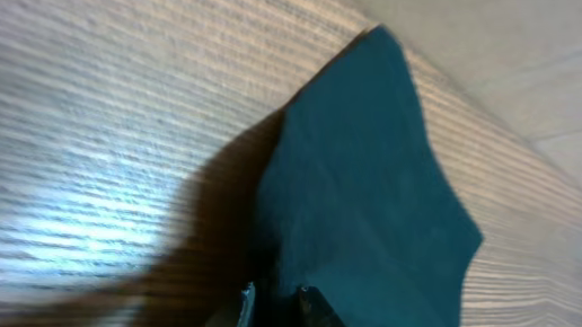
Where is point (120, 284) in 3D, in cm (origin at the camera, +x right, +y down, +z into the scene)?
(-5.2, 3.7, 10.7)

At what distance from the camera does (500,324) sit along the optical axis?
0.28 metres

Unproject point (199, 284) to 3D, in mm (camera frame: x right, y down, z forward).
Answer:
(-32, 42, 124)

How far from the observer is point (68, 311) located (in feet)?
0.32

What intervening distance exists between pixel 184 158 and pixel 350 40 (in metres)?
0.12

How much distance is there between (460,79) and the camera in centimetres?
28.3

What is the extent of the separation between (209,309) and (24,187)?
0.07m

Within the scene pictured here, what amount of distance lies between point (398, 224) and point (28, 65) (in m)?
0.18

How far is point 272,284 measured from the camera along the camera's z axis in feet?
0.47

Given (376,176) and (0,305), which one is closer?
(0,305)

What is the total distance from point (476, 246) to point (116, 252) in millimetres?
250

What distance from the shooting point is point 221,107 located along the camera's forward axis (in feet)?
0.47

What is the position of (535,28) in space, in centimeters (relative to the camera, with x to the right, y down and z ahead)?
(14.6, -8.1, 22.4)

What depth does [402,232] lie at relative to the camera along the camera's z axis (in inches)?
8.29

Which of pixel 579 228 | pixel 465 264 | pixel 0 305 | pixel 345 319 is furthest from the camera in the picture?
pixel 579 228

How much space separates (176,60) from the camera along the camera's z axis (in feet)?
0.43

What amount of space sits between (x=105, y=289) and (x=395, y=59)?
0.20 metres

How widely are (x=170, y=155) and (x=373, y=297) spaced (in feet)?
0.41

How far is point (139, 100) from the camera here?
4.73 inches

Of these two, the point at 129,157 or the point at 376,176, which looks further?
the point at 376,176

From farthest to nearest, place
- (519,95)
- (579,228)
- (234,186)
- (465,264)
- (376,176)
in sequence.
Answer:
(579,228), (519,95), (465,264), (376,176), (234,186)

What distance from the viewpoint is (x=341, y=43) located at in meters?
0.20

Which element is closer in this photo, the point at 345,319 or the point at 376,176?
the point at 345,319
